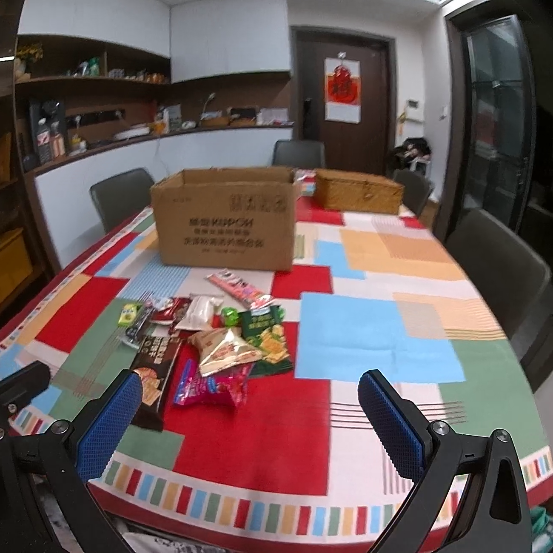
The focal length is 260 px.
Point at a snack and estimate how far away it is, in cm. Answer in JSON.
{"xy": [221, 348], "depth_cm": 25.8}
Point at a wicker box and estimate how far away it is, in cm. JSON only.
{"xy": [342, 191], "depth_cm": 65.6}
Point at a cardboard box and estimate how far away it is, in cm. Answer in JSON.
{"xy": [215, 218], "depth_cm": 39.0}
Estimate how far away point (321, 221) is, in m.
0.623
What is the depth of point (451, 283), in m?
0.392
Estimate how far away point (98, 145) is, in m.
1.309
